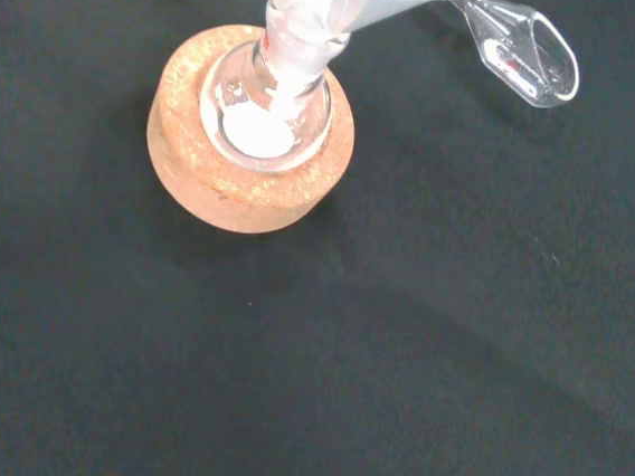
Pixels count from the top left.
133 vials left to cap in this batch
Operator: Camera distance of the spot near (266, 110), in mm? A rough figure will do.
Robot: I'd say 242 millimetres.
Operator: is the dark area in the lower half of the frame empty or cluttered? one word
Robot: empty
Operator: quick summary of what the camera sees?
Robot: Clear glassware with something white inside sits in a cork ring on a dark surface, with another clear piece with an open rounded end at the upper right.
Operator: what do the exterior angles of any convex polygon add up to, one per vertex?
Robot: They always add up to 360 degrees.
Operator: Please estimate how far the point at (552, 77) lies from the spot near (266, 110). Give it in mm. A rough figure will do.
Robot: roughly 188 millimetres
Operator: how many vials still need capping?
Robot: 133 vials
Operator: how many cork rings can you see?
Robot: just one
